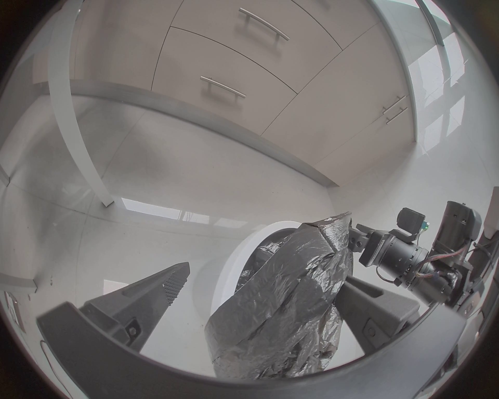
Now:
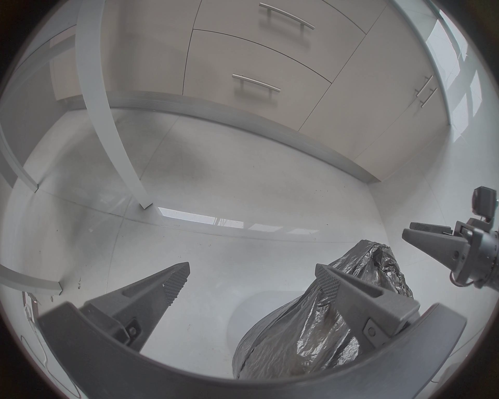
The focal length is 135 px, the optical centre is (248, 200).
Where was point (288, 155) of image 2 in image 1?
[249, 158]
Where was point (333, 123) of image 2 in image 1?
[294, 131]
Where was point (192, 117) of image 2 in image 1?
[159, 112]
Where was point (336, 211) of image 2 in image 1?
[291, 213]
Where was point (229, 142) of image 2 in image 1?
[192, 141]
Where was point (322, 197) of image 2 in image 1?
[278, 199]
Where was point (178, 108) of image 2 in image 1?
[146, 102]
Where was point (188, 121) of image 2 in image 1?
[154, 116]
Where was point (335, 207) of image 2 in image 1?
[291, 208]
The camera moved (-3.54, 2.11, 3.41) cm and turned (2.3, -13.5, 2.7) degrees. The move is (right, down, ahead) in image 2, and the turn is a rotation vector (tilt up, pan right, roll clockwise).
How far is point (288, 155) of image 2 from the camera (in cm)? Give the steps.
In image 1: (249, 158)
Lens distortion: small
With the camera's turn undone = (249, 158) rotated by (-2.3, 13.5, -2.7) degrees = (279, 162)
Parallax in x = 279 - 288 = -9 px, too small to triangulate
Depth by eye ≈ 57.0 cm
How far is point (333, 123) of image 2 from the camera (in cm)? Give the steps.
In image 1: (294, 131)
Lens distortion: too large to triangulate
Depth by eye ≈ 43.6 cm
